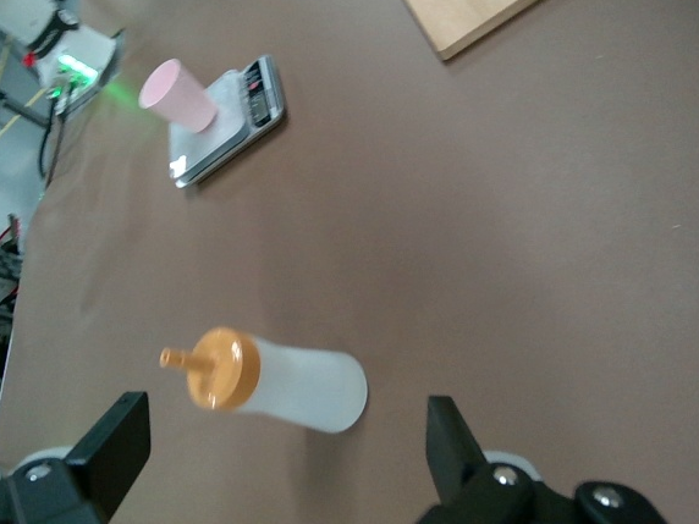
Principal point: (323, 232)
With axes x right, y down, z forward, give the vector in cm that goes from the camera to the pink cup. (-19.7, -18.2, 61.4)
